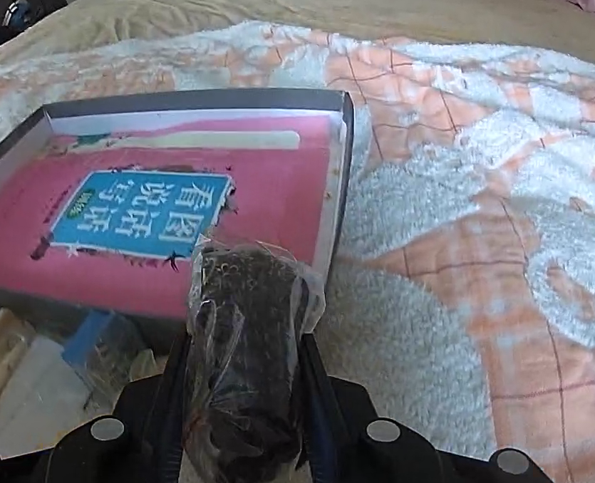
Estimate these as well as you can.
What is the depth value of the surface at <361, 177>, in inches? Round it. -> Close to 12 inches.
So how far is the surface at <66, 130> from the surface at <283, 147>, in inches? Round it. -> I get 9 inches.
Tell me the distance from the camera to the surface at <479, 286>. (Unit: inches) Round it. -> Approximately 9 inches.
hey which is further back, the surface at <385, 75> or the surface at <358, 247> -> The surface at <385, 75>, it's more distant.
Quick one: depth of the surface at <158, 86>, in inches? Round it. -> Around 18 inches.
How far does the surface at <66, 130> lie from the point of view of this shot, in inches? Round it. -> Looks like 15 inches.
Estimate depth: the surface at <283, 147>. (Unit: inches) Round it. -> 13 inches from the camera.
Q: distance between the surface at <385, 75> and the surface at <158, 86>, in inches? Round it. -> About 10 inches.
